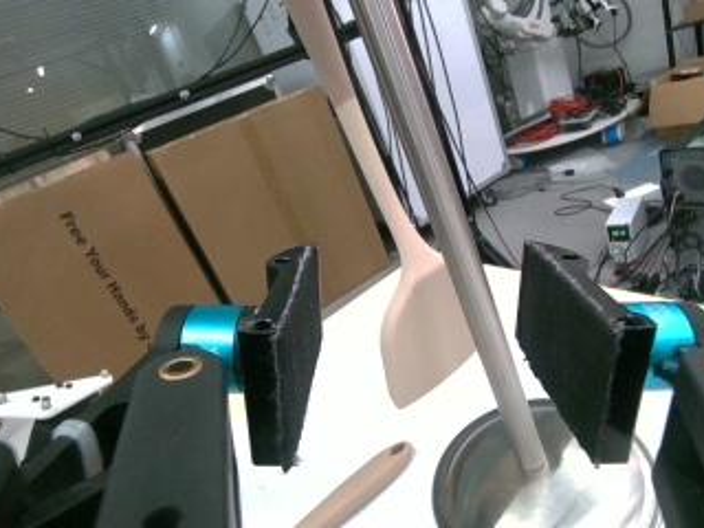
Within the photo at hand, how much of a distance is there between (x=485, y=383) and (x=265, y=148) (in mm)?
1737

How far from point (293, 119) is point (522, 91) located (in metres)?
1.725

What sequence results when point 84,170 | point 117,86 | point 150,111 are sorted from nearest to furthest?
point 150,111 < point 84,170 < point 117,86

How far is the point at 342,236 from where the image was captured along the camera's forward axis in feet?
7.207

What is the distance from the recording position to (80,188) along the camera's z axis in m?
1.711

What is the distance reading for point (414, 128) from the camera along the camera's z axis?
219 mm

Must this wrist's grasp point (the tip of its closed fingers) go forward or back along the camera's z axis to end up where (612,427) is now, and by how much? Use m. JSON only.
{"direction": "back", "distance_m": 0.038}

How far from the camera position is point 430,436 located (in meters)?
0.392

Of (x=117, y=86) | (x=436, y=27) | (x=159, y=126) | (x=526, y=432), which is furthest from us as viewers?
(x=117, y=86)

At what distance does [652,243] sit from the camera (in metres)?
1.567

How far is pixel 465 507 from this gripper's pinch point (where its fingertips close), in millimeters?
268

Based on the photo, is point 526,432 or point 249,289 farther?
point 249,289

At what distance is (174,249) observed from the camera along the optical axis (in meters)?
1.887

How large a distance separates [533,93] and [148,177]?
7.659 ft

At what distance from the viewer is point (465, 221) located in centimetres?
24.2

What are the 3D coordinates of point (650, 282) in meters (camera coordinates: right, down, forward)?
(0.942, 0.060, 1.462)

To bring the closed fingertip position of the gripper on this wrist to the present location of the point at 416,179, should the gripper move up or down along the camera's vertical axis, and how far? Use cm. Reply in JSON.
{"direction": "up", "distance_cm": 4.8}

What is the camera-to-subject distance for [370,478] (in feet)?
1.175

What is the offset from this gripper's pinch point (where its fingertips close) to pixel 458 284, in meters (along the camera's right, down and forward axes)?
(0.043, 0.005, 0.141)

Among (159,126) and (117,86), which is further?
(117,86)

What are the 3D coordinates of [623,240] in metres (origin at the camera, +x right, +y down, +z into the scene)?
(0.919, -0.078, 1.569)

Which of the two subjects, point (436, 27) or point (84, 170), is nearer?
point (84, 170)

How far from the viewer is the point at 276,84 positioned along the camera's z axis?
2.235 meters

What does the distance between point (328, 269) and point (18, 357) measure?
5.597ft

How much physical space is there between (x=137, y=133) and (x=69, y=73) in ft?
2.887

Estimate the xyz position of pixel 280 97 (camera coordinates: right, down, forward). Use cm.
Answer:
(-30.3, -70.9, 204.9)

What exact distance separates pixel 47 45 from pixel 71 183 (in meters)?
1.183
